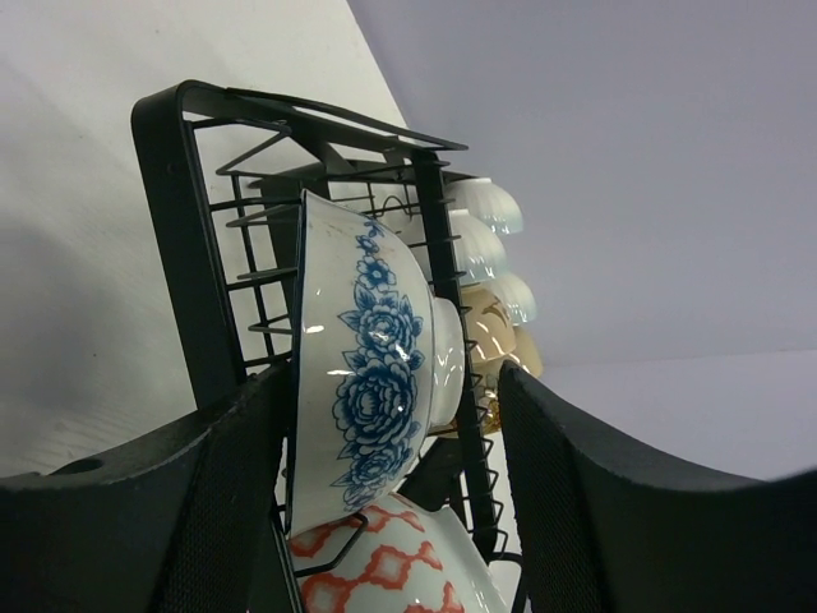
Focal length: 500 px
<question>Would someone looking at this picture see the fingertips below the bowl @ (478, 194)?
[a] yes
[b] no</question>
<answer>a</answer>
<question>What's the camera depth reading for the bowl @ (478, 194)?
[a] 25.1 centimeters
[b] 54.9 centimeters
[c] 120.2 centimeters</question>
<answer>b</answer>
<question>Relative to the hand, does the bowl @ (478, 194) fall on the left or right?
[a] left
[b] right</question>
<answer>b</answer>
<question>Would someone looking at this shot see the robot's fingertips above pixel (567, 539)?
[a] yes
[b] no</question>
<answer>a</answer>
